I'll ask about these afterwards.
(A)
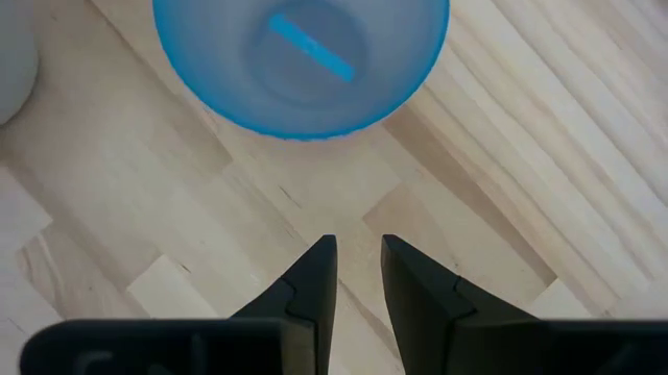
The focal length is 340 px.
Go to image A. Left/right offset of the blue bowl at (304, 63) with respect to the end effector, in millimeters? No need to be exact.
left: 32
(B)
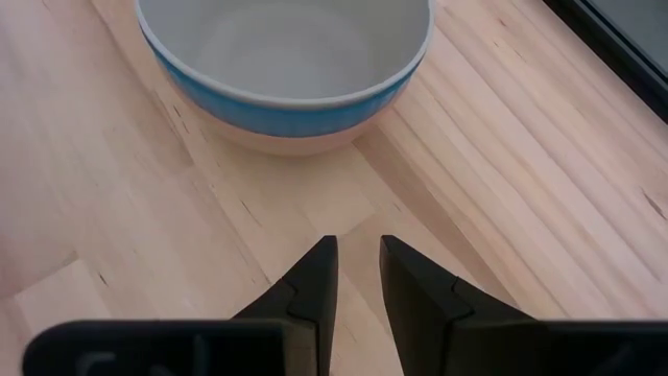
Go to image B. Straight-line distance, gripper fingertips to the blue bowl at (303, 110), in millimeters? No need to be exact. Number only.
93
